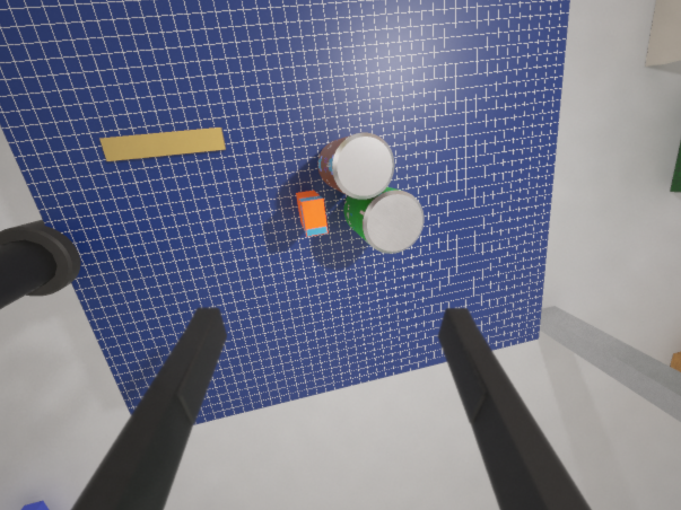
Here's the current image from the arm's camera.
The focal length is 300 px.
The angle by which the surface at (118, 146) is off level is 0 deg.
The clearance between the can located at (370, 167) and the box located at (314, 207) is 0.019 metres.
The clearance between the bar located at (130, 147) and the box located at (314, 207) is 0.104 metres.
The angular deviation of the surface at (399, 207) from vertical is 90 deg.
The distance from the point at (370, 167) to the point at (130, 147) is 0.290 metres.
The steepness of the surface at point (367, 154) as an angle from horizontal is 0 deg.
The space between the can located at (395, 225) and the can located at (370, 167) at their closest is 0.004 metres.
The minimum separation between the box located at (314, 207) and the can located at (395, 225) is 0.038 metres.
